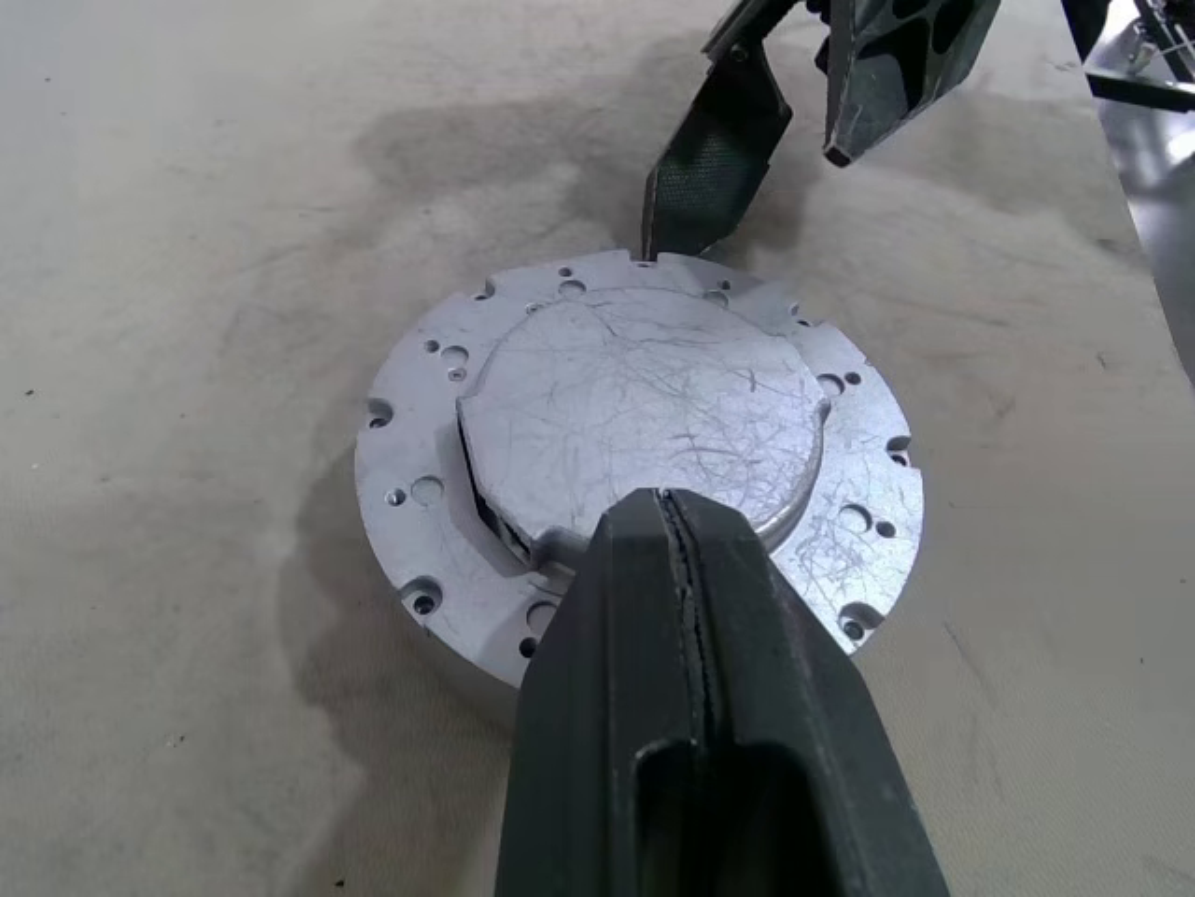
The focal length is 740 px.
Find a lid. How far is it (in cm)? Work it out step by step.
Position in the image: (643, 404)
Edge pixels: (465, 439), (825, 394)
Span in pixels = sqrt((825 - 465)^2 + (439 - 394)^2) = 363 px
Real span ≈ 6.0 cm
Depth = focal length * real span / span in pixels = 740 * 6.0 / 363 = 12.2 cm
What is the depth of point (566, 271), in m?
0.147
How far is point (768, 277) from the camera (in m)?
0.195
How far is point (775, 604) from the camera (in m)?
0.069
